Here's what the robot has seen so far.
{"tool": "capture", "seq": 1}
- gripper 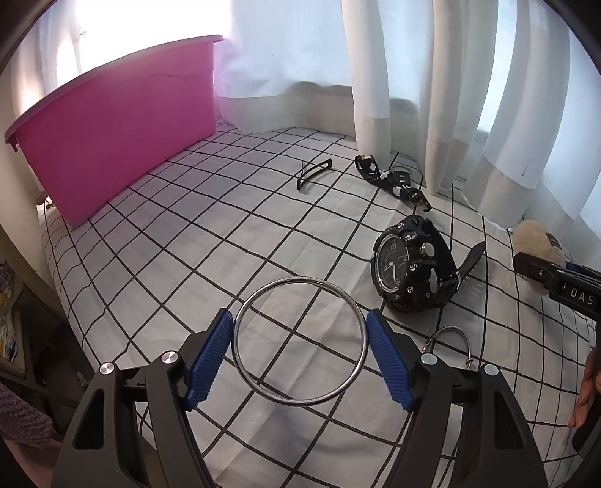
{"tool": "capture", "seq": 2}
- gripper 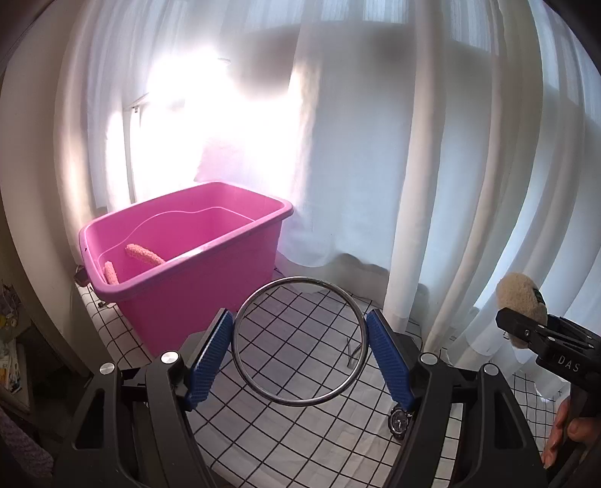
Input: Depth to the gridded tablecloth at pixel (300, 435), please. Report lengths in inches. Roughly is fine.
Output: 9 in
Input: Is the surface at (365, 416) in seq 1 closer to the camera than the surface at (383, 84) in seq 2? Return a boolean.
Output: true
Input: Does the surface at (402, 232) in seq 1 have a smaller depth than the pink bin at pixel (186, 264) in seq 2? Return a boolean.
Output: true
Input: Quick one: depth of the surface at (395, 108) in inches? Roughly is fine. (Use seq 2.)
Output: 13 in
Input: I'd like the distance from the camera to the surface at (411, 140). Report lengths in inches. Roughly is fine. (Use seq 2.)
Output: 11 in
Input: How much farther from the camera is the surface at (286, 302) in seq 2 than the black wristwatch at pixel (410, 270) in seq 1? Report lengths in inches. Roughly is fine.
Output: 14 in
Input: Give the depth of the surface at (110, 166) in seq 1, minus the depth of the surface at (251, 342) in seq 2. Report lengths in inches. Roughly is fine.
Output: -6 in
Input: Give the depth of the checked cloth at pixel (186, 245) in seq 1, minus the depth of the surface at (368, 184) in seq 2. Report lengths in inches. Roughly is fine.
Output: -9 in
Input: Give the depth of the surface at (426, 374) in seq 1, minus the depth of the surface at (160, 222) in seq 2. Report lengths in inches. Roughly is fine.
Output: -15 in
